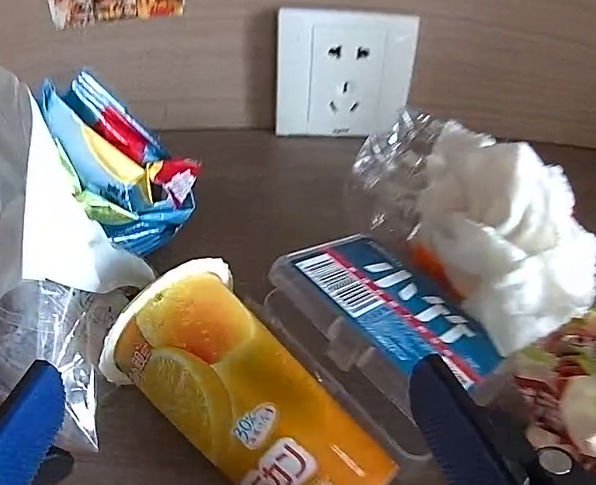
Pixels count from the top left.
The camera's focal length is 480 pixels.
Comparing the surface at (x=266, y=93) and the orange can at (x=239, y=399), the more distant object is the surface at (x=266, y=93).
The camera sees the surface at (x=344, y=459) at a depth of 11.7 centimetres.
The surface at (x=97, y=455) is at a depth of 14.7 centimetres.
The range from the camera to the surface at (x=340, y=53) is 26.7 centimetres.
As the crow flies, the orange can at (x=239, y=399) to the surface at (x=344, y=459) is 3.3 centimetres.
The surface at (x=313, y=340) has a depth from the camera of 15.6 centimetres.
